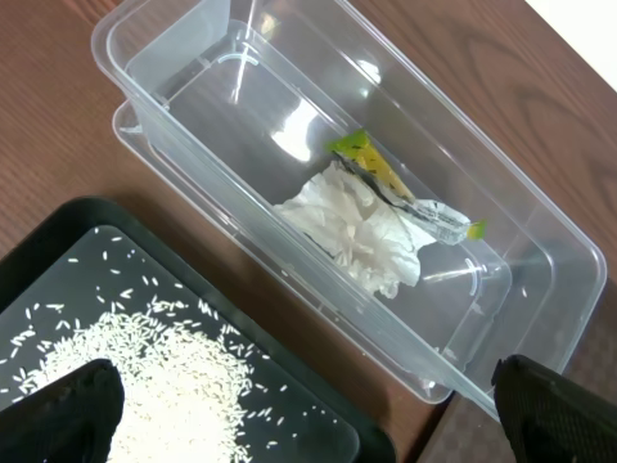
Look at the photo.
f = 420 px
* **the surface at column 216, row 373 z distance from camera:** 0.288 metres
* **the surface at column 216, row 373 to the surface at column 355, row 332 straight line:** 0.106 metres
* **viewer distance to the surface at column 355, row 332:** 0.319 metres
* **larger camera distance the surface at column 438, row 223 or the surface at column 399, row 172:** the surface at column 399, row 172
